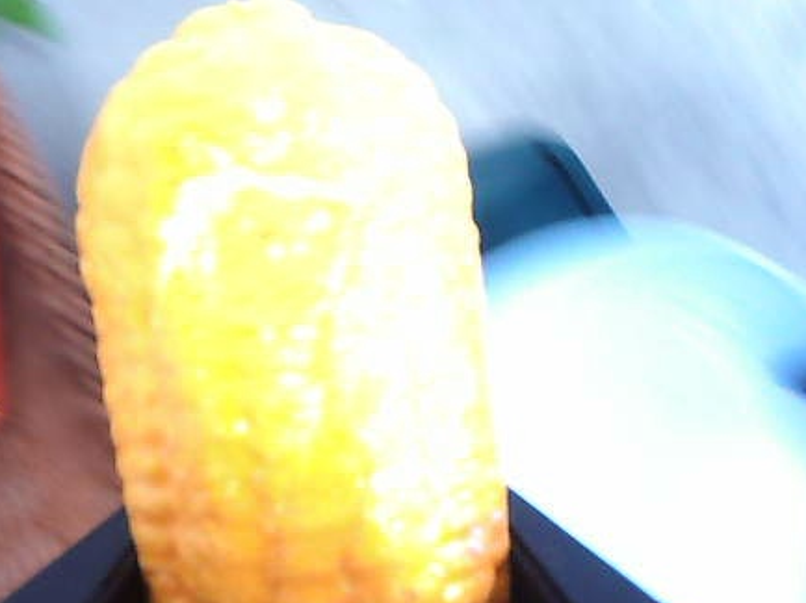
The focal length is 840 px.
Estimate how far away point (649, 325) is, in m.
0.282
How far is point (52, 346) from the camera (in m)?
0.306
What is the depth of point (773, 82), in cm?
58.0
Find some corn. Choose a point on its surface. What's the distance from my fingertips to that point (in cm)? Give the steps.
Where the fingertips would meet: pixel (336, 498), depth ≈ 12.3 cm
Corn: pixel (299, 388), depth ≈ 7.8 cm
Forward = object depth − fingertip depth = 7.8 − 12.3 = -4.5 cm
Right of the fingertips ≈ -0.4 cm
Down from the fingertips ≈ -2.1 cm
Distance = √(forward² + right² + down²) = √((-4.5)² + (-0.4)² + (-2.1)²) = 5.0 cm
